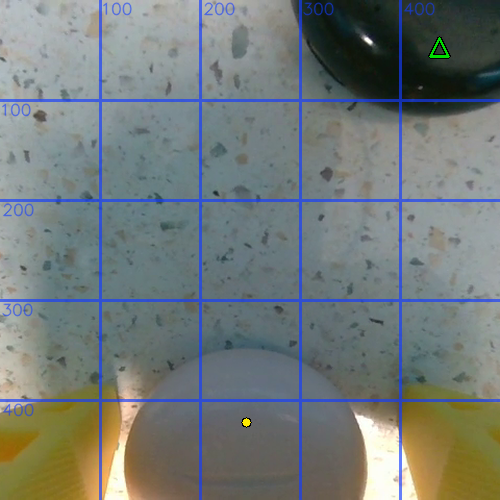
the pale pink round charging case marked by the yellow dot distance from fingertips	2.1 centimeters
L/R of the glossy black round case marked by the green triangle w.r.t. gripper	right
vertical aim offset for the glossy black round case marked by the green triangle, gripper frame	up by 7.3 centimeters
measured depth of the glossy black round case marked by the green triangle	5.8 centimeters
